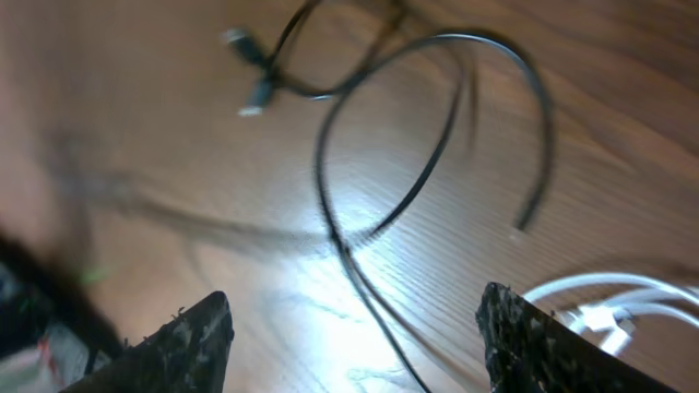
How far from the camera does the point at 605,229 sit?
204 mm

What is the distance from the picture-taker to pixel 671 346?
0.200 metres

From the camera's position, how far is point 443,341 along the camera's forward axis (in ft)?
0.822

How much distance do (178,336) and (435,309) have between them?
0.212 m

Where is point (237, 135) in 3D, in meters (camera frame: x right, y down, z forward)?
(-0.090, -0.049, 0.294)

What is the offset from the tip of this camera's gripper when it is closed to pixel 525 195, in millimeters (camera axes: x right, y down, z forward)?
(111, -34, 123)

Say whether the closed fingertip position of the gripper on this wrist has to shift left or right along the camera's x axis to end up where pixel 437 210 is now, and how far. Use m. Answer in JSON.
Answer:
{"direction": "right", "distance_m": 0.062}

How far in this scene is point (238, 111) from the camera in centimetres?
29.0

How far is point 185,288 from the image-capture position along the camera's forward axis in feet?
1.120

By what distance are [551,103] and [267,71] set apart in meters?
0.199

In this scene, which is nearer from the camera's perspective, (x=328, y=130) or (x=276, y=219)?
(x=328, y=130)

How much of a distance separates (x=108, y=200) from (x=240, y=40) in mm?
225

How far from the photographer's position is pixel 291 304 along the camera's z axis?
29.6 cm

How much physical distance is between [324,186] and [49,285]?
1.314ft

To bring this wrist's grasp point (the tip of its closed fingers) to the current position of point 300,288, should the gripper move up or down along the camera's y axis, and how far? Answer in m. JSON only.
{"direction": "down", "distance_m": 0.042}

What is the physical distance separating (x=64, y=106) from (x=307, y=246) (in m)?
0.313

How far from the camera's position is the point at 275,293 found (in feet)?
0.987

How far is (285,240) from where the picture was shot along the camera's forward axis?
0.950 feet

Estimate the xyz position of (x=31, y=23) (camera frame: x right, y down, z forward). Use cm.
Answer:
(-33.5, -18.3, 37.5)

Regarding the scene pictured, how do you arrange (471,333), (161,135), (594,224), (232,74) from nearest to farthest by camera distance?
(594,224) < (471,333) < (232,74) < (161,135)

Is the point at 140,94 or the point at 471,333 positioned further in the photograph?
the point at 140,94

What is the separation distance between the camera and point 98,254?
0.385 m

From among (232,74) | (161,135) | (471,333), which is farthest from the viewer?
(161,135)

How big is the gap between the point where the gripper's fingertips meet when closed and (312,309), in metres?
0.205

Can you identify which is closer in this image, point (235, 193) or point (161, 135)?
point (235, 193)

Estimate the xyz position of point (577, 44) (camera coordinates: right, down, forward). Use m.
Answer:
(0.130, -0.085, 0.198)

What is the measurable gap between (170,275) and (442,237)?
26.5cm
